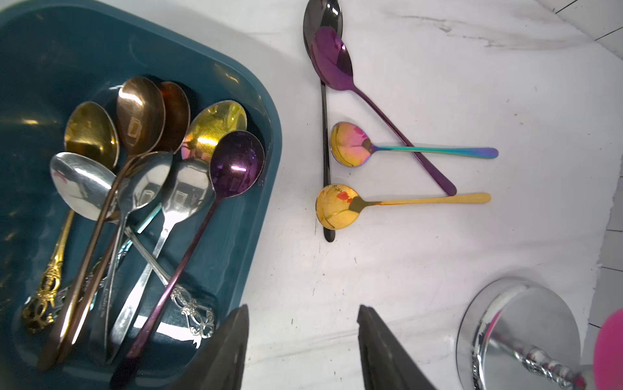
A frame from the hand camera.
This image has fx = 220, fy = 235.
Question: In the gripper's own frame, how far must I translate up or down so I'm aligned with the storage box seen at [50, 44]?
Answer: up 4.1 in

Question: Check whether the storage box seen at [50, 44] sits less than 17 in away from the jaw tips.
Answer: yep

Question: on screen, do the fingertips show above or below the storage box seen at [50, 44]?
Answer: below

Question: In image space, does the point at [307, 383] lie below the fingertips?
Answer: yep

